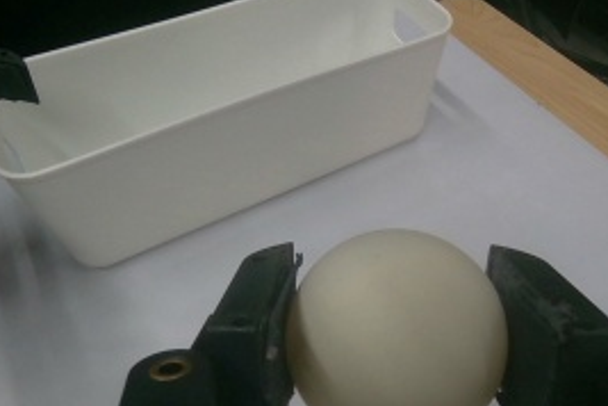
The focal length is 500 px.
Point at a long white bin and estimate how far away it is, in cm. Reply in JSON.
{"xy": [135, 163], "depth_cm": 26.0}
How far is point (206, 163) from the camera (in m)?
0.287
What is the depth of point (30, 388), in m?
0.274
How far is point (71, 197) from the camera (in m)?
0.255
